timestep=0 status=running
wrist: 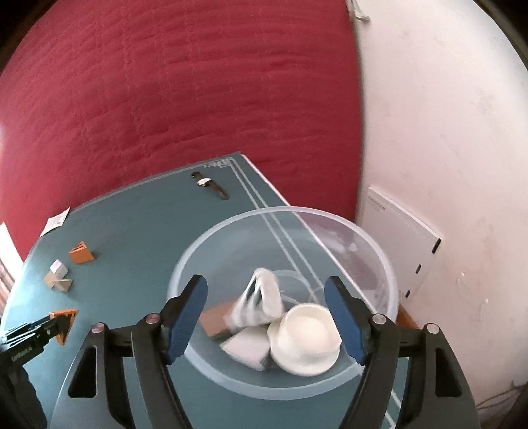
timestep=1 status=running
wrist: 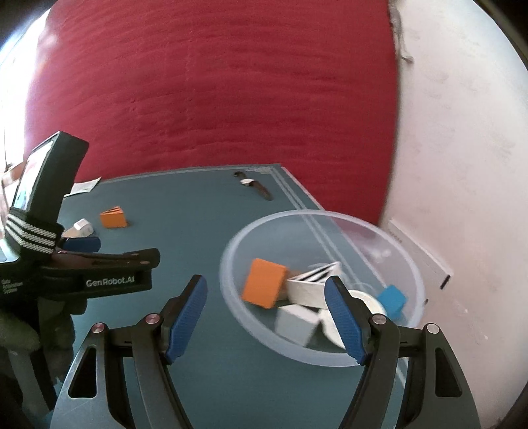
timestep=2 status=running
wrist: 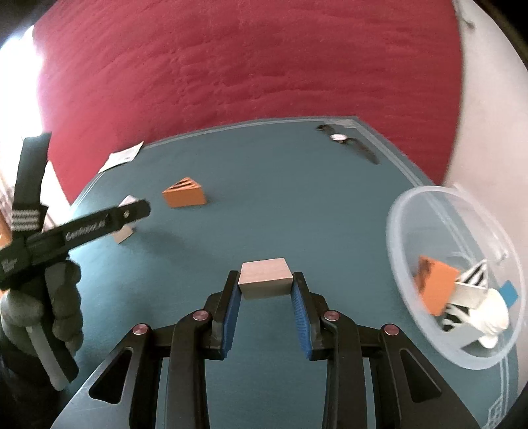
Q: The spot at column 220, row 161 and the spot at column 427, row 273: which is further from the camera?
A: The spot at column 220, row 161 sits farther back.
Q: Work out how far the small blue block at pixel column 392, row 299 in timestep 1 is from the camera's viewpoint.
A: I'd estimate 16.6 centimetres.
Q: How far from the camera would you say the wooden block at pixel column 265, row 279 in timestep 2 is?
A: About 11.2 centimetres from the camera.
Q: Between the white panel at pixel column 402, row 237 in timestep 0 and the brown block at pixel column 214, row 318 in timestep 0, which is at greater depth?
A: The white panel sits farther back.
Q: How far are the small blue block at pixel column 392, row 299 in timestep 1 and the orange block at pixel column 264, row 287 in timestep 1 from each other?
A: Just about 13.2 centimetres.
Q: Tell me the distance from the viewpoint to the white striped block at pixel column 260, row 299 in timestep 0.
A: About 15.8 centimetres.
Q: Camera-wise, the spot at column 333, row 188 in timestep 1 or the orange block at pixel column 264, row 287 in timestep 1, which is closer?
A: The orange block at pixel column 264, row 287 in timestep 1, by the look of it.
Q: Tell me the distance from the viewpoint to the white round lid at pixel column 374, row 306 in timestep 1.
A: About 16.2 centimetres.
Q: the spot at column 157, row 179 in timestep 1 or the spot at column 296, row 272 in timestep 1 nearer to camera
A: It's the spot at column 296, row 272 in timestep 1.
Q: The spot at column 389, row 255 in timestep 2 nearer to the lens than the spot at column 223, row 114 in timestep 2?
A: Yep
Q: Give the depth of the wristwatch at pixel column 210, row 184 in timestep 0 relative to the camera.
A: Around 40.5 centimetres.
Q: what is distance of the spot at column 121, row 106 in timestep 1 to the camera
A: 46.5 centimetres, roughly.
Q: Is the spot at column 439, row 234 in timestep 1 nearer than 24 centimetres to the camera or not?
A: Nope
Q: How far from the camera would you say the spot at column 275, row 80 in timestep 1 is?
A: The spot at column 275, row 80 in timestep 1 sits about 52.2 centimetres away.
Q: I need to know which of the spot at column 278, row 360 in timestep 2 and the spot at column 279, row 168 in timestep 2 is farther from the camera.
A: The spot at column 279, row 168 in timestep 2 is the more distant one.
